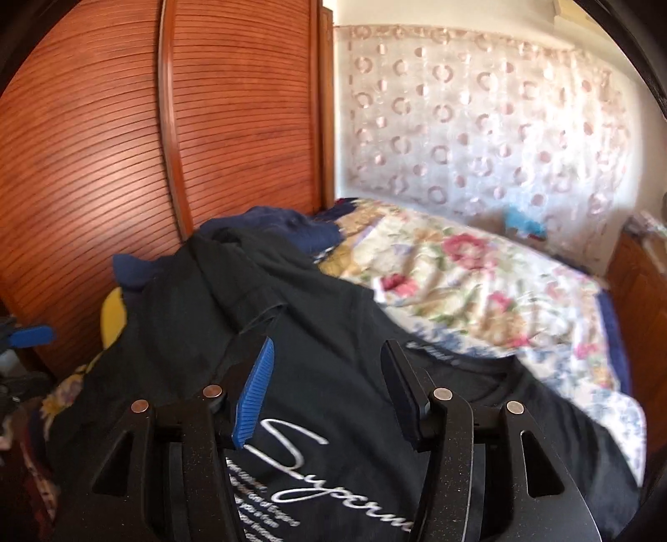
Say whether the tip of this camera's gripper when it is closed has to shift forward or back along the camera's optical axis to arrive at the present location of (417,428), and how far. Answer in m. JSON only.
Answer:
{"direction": "back", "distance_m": 0.066}

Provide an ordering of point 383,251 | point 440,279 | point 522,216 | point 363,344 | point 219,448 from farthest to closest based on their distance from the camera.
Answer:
1. point 522,216
2. point 383,251
3. point 440,279
4. point 363,344
5. point 219,448

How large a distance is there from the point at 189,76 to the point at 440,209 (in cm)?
181.4

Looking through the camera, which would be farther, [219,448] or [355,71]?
[355,71]

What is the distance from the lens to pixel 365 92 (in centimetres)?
161.6

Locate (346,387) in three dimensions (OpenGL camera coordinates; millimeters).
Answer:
(17, -98, -211)

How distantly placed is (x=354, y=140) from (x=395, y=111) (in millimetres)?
441

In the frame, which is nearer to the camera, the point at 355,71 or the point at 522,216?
the point at 522,216

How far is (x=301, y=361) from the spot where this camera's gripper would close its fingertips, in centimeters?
9.9

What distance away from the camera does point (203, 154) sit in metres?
0.664

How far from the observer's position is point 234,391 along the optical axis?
7.6 centimetres

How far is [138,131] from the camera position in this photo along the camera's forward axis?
0.478 meters

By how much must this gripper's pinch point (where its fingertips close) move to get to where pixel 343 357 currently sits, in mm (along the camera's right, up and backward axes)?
(14, -39, -100)

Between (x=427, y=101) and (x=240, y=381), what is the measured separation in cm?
198.5

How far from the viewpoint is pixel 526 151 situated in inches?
46.38

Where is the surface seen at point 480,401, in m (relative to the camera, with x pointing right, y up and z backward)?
(0.149, -0.121, -0.194)

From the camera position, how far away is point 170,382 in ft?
0.539

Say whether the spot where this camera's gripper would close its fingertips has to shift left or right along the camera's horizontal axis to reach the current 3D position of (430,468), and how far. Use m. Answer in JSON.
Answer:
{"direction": "right", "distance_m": 0.025}

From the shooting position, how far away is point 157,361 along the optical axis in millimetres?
168

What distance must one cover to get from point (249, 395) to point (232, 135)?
2.866ft

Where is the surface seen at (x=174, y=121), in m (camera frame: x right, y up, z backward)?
(-0.432, 0.436, -0.533)

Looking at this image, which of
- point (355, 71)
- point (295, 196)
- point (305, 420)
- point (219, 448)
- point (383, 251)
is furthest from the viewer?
point (355, 71)

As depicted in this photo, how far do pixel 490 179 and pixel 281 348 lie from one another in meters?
1.865

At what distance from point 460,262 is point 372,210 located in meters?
0.495

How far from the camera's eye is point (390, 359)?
96 millimetres

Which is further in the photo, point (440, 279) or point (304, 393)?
point (440, 279)

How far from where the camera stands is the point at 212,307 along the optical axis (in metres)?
0.204
